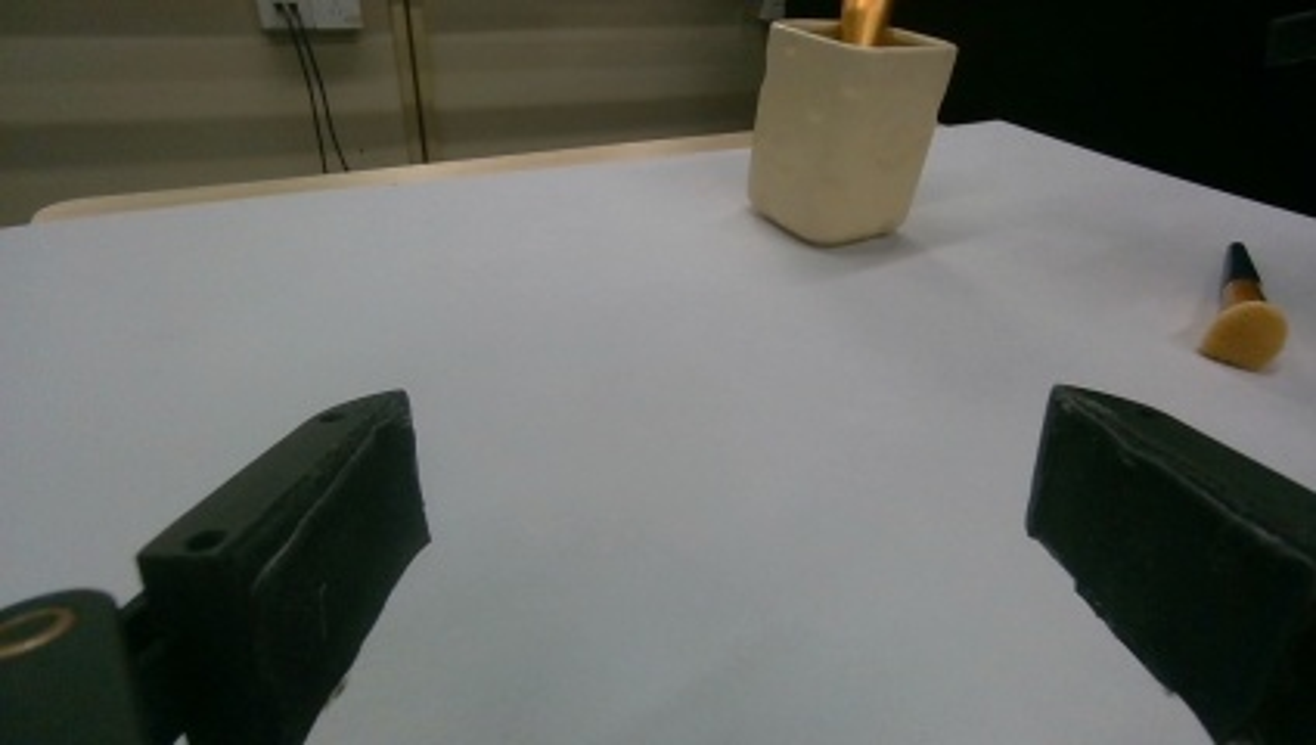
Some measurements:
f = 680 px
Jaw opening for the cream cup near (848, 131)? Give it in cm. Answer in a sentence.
The cream cup near (848, 131) measures 9.5 cm across.
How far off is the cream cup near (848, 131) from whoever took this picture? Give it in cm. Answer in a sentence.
The distance from the camera to the cream cup near (848, 131) is 34.8 cm.
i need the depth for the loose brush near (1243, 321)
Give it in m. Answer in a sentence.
Along the camera's viewing axis, the loose brush near (1243, 321) is 0.314 m out.
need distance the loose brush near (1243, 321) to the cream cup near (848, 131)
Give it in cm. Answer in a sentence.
The loose brush near (1243, 321) and the cream cup near (848, 131) are 20.5 cm apart.
